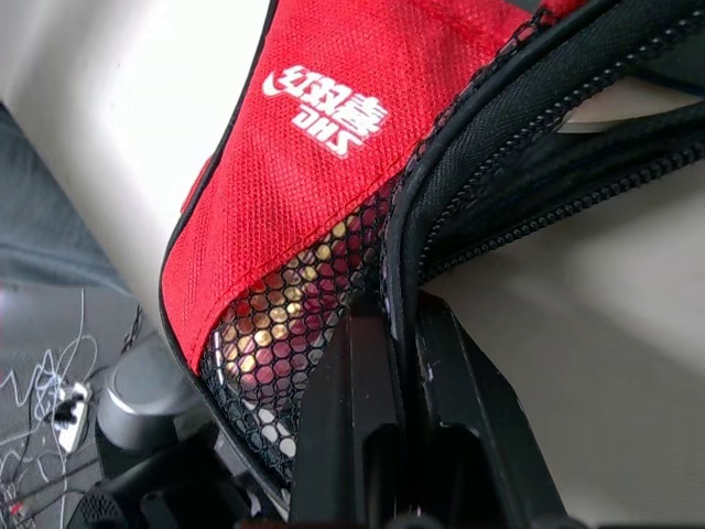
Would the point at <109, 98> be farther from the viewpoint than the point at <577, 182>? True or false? true
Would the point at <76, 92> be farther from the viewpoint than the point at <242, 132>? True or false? true
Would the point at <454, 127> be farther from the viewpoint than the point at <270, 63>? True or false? false
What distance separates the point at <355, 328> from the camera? Along the camera's viewing axis, the point at <355, 328> is 3 inches out.
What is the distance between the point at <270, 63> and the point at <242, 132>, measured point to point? Straight-line distance, the point at <270, 63> to the point at <242, 132>: 1 inch.
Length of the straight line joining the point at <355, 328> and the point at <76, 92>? A straight line from the point at <355, 328> to the point at <76, 92> would be 10 inches long.
